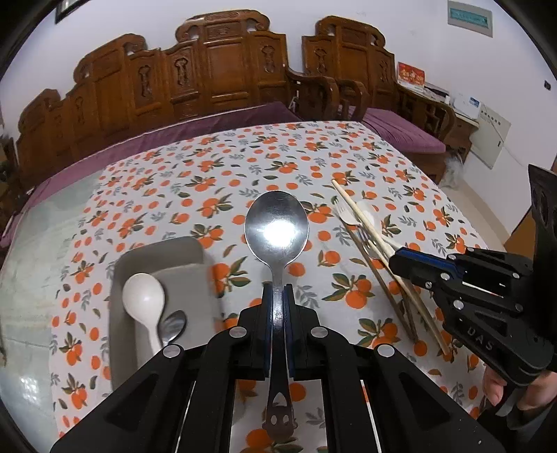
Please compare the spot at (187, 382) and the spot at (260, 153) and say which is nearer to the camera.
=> The spot at (187, 382).
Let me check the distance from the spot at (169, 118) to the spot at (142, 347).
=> 45.8 inches.
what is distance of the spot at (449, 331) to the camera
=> 3.4 inches.
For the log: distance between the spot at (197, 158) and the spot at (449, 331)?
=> 20.6 inches.
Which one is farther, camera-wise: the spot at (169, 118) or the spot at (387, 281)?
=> The spot at (169, 118).
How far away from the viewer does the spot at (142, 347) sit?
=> 7.5 inches.
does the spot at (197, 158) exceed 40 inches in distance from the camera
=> No.
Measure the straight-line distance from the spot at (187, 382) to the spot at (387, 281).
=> 10.3 inches.
